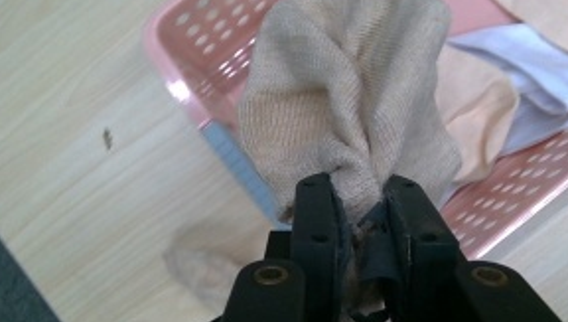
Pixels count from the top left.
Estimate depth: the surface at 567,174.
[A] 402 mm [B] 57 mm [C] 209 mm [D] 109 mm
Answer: [C]
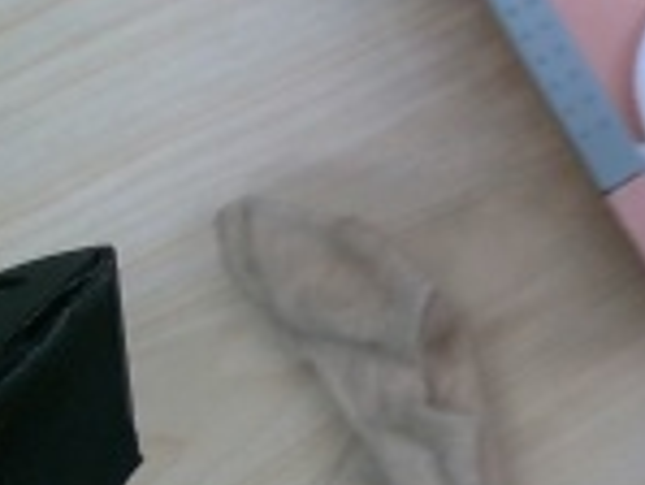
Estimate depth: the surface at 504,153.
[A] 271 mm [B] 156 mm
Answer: [A]
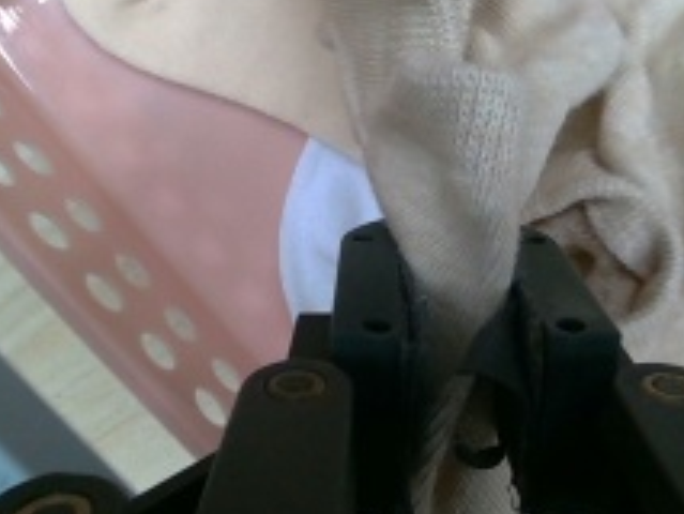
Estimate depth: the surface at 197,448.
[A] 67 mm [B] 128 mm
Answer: [B]
